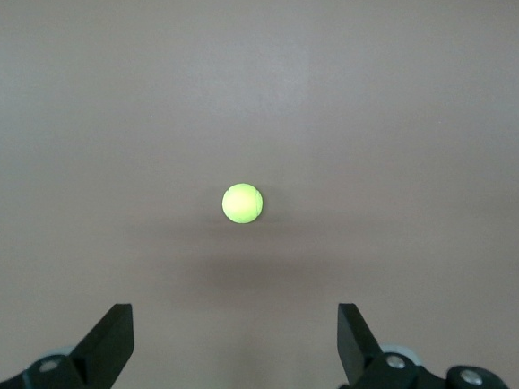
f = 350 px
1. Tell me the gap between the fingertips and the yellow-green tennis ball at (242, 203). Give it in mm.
approximately 397 mm
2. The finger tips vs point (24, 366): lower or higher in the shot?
higher
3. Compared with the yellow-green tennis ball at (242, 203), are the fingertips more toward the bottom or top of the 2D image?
bottom
